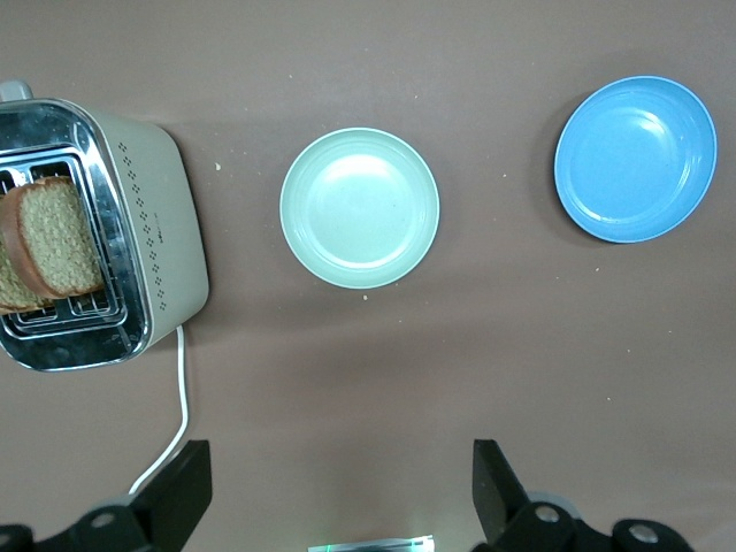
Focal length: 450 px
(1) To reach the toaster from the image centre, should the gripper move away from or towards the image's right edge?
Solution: away from
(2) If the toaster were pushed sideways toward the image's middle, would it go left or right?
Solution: right
